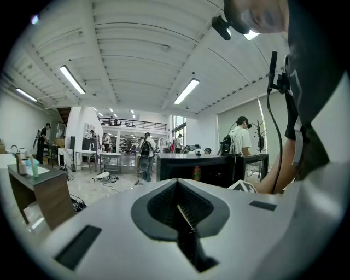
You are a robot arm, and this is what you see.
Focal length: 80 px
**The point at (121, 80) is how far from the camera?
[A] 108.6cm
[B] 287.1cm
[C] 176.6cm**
[C]

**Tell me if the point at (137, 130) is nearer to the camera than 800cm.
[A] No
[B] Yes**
[B]

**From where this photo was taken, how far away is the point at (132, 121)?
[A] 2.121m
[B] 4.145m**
[B]

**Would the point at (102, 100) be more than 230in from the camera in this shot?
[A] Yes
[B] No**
[B]

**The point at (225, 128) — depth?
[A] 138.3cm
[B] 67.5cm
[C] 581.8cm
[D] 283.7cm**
[D]

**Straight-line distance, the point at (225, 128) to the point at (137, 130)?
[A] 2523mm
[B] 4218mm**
[B]

